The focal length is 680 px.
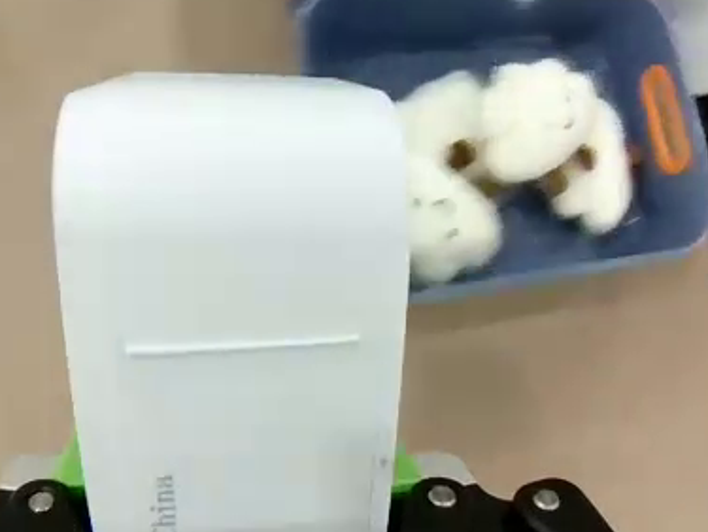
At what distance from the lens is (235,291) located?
8.4cm

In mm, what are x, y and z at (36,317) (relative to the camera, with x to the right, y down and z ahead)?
(-220, 38, 440)

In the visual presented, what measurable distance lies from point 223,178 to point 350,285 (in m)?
0.021

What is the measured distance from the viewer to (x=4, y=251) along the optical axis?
44.0 centimetres

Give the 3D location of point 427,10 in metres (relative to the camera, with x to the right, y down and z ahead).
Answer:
(0.054, -0.178, 0.453)

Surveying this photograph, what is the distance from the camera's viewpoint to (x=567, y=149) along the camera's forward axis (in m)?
0.437

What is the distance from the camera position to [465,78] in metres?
0.468

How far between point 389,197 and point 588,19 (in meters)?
0.477

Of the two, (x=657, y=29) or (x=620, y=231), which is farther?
(x=620, y=231)

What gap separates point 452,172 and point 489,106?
0.051 metres

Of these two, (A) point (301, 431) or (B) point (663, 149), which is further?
(B) point (663, 149)

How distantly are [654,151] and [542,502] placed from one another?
0.449 m

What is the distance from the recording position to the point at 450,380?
1.608 feet

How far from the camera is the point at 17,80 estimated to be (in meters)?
0.456

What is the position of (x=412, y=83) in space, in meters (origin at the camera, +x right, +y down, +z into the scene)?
(0.046, -0.136, 0.502)

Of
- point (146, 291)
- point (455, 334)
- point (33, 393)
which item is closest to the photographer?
point (146, 291)

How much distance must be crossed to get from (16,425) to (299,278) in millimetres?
426

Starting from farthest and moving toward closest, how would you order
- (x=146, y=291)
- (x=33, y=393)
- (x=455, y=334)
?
1. (x=455, y=334)
2. (x=33, y=393)
3. (x=146, y=291)

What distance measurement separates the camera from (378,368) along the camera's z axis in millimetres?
92

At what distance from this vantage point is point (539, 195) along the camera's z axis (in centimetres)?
51.1

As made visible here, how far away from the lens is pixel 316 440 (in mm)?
92

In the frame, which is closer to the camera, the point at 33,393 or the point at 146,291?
the point at 146,291

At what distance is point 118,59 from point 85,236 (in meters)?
0.445
